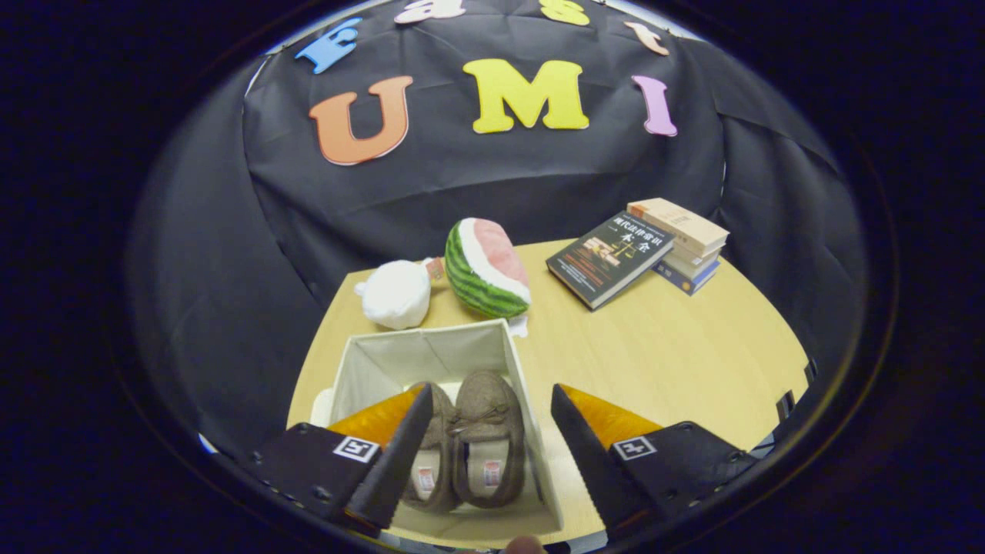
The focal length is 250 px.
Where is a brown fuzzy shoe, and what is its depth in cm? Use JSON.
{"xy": [487, 425], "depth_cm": 26.5}
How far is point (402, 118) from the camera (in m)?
0.506
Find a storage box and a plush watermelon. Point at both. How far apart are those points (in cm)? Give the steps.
Storage box: pixel (391, 360), depth ≈ 29.4 cm
Plush watermelon: pixel (483, 268), depth ≈ 42.5 cm
Gap across the image ≈ 18.9 cm
Depth gap = 42.5 − 29.4 = 13.1 cm
Straight-line distance = √(gap across the image² + depth gap²) = √(18.9² + 13.1²) = 23.0 cm
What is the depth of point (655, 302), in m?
0.470
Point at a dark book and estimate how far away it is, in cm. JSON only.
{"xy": [610, 256], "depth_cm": 49.7}
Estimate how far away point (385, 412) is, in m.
0.101
